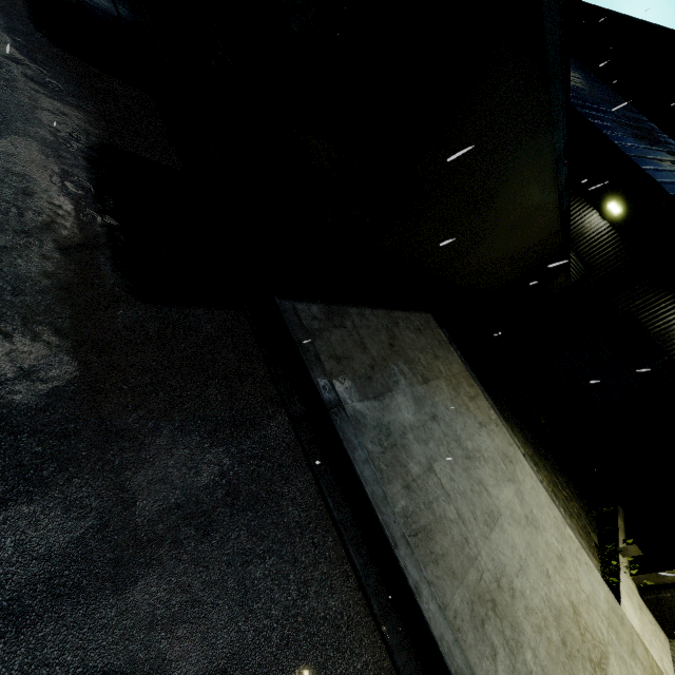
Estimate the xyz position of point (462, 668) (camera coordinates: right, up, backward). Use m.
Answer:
(1.26, -3.35, -3.42)

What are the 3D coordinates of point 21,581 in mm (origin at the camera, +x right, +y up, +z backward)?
(-1918, -1482, -2049)

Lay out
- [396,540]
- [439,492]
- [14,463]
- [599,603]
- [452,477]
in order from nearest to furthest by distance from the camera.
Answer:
[14,463] < [396,540] < [439,492] < [452,477] < [599,603]

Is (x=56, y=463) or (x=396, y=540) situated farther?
(x=396, y=540)

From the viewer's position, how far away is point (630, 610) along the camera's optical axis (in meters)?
7.39

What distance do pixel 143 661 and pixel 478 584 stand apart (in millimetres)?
3848

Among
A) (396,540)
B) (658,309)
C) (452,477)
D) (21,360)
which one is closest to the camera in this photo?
(21,360)

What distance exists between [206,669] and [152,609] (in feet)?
1.87

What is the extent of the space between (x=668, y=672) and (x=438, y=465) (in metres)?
7.35

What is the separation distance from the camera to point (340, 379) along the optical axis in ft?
15.8

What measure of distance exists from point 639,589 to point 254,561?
419 inches

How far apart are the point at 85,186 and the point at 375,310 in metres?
4.91

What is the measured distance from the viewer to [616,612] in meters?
6.38

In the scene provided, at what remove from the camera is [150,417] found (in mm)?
3076

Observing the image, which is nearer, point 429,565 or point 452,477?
point 429,565

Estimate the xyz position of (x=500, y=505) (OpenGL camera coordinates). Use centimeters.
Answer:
(278, -287, -577)

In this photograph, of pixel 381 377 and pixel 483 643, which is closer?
pixel 483 643

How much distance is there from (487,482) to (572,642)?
2.29 m

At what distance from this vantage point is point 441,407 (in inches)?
251

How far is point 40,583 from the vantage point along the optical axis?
6.87ft

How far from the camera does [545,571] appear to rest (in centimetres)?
555

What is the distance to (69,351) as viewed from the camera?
9.64 ft

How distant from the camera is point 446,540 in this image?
4.37 metres
